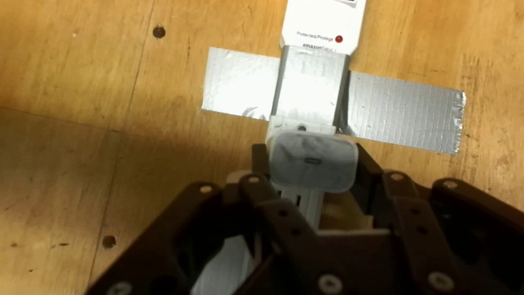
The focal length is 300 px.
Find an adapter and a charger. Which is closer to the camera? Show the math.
Adapter: pixel (324, 24), depth ≈ 19.8 cm
Charger: pixel (313, 165), depth ≈ 15.3 cm
Depths: 15.3 < 19.8
Answer: charger
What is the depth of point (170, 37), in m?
0.230
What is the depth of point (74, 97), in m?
0.230
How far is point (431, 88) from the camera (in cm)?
21.9
